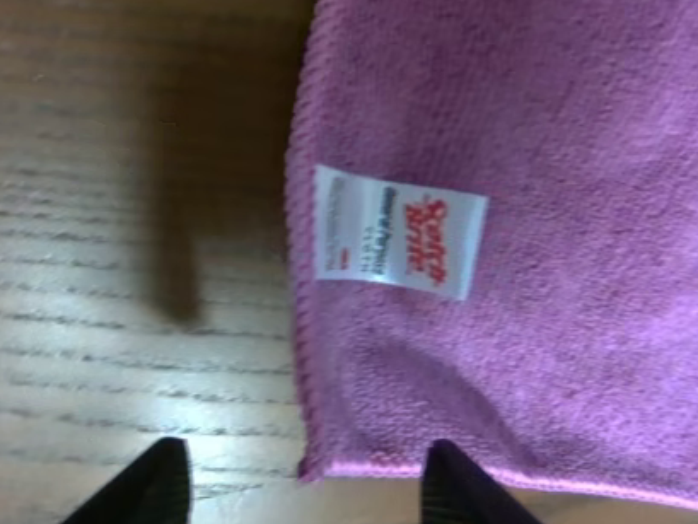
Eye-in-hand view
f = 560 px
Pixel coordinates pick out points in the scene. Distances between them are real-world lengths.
Question: Straight-line distance, pixel (676, 514) to pixel (255, 294)?
Answer: roughly 14.3 cm

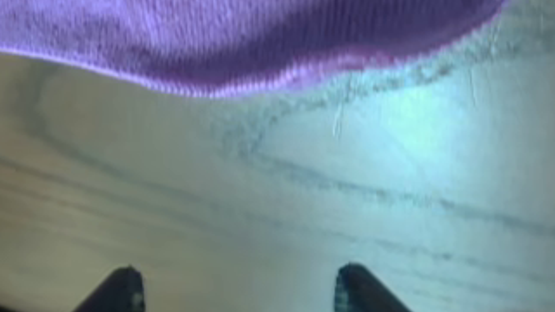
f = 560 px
Question: Straight-line distance, pixel (302, 42) to pixel (375, 92)?
Answer: roughly 2.4 cm

